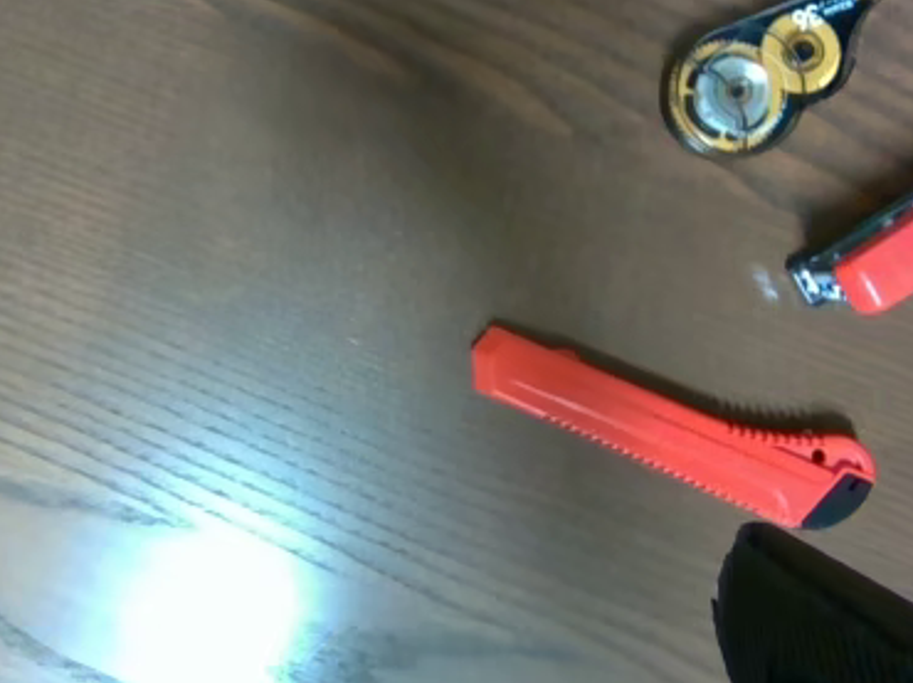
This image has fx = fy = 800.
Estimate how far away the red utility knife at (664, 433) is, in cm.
28.3
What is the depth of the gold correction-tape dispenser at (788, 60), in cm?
28.7
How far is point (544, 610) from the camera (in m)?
0.30
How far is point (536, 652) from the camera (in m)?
0.30
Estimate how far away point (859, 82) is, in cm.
29.6
